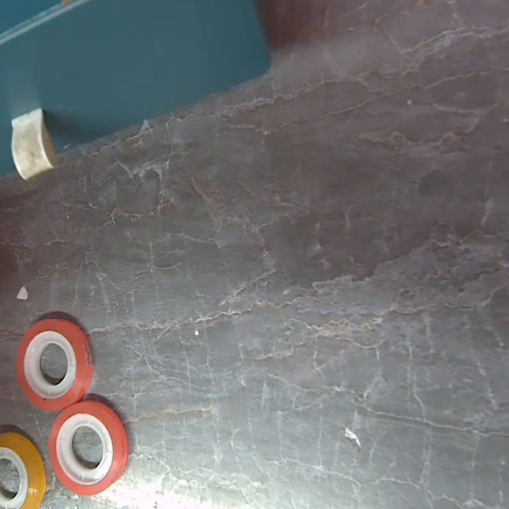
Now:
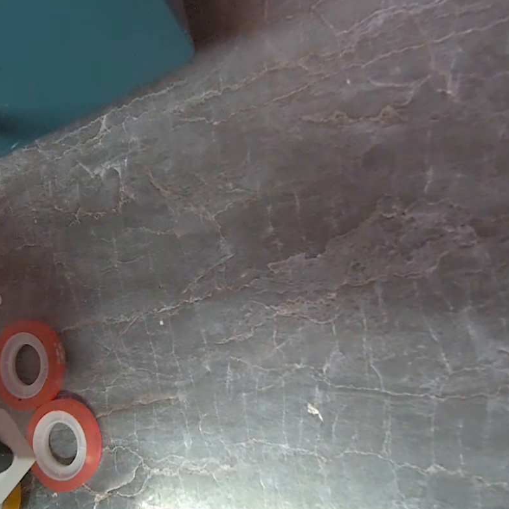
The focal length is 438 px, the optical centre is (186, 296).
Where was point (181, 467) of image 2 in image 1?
[209, 480]
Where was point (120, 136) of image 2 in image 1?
[162, 137]
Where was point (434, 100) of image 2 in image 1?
[498, 130]
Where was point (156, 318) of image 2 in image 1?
[191, 328]
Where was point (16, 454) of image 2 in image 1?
moved
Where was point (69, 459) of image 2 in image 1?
[93, 464]
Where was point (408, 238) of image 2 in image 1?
[461, 269]
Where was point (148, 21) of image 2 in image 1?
[235, 35]
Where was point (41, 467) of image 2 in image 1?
[64, 469]
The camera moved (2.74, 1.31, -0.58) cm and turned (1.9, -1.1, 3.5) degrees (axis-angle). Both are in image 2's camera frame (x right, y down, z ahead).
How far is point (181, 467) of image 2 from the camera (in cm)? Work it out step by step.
In image 1: (209, 480)
Lens distortion: small, but non-square pixels can throw off triangulation
Depth ≈ 25.1 cm
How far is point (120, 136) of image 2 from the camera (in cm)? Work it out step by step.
In image 1: (162, 137)
Lens distortion: small, but non-square pixels can throw off triangulation
Depth ≈ 27.7 cm
